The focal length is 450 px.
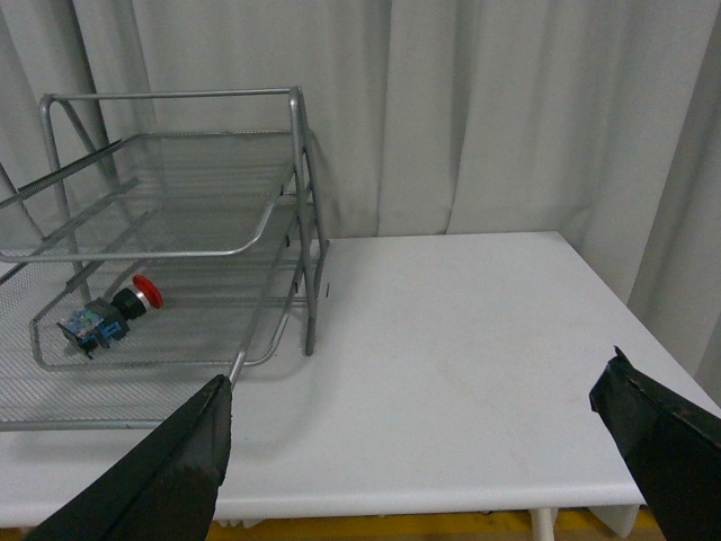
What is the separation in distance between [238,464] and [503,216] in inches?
21.12

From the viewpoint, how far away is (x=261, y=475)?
376 millimetres

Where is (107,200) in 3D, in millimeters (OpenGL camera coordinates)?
(-327, 98, -574)

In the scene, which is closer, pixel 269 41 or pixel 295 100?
pixel 295 100

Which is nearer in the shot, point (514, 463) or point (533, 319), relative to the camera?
point (514, 463)

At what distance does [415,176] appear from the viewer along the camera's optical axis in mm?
679

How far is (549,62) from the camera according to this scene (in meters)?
0.592

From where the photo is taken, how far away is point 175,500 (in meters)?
0.075

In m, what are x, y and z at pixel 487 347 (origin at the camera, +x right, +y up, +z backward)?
(0.143, -0.081, -0.507)

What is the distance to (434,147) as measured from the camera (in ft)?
2.143

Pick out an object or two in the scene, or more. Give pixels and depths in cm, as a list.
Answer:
- rack [304,225]: 49.8 cm

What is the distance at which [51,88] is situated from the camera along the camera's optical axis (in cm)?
58.3

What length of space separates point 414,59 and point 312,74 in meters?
0.135

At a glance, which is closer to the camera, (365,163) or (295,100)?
(295,100)

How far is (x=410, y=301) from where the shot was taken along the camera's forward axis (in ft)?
1.934

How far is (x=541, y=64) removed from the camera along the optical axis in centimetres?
59.2

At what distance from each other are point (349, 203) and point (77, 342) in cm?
43.7

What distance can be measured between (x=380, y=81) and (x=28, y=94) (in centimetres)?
47.2
